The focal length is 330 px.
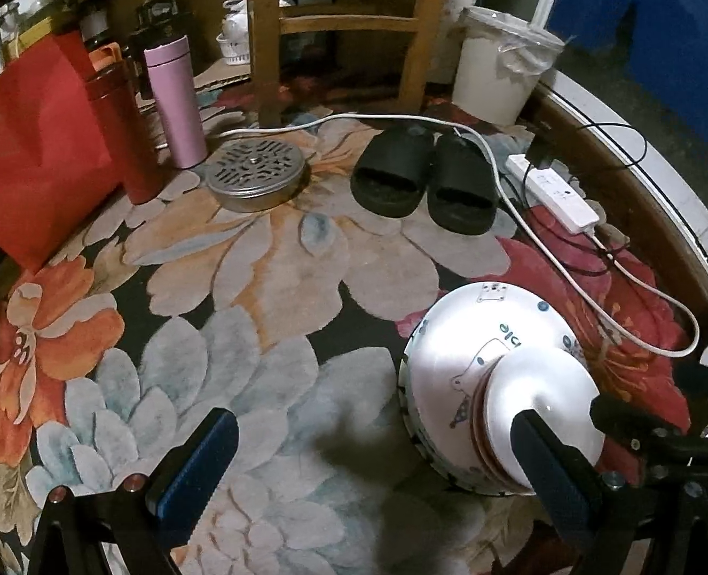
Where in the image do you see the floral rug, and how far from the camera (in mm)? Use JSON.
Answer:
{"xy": [250, 294], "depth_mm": 341}

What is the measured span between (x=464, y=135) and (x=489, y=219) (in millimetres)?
245

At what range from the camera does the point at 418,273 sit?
36.9 cm

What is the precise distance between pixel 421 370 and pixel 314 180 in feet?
1.032

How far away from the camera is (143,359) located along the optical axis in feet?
0.955

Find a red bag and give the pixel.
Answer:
(32, 155)

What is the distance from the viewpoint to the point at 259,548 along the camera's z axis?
204mm

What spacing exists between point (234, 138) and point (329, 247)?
1.022 feet

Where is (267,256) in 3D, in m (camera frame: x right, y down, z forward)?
(-0.100, -0.037, 0.371)

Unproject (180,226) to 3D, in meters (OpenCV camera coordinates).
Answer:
(-0.233, -0.086, 0.394)

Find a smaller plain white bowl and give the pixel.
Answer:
(540,406)

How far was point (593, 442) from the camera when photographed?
16.8 cm

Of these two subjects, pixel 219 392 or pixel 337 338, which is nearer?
pixel 219 392

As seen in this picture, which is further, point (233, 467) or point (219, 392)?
point (219, 392)

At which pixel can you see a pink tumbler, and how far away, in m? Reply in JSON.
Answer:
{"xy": [177, 102], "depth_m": 0.366}

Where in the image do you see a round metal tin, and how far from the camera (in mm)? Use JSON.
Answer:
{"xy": [256, 171], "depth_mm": 404}

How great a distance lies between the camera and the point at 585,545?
0.147ft

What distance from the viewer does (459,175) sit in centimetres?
41.0

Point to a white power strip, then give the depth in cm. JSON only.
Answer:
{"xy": [556, 192], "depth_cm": 45.6}

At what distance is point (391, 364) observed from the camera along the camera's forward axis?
1.005 ft

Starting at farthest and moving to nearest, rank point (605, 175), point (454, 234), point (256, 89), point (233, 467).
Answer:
point (605, 175)
point (256, 89)
point (454, 234)
point (233, 467)

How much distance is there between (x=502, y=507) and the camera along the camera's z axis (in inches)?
8.79

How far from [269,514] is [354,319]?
0.205m
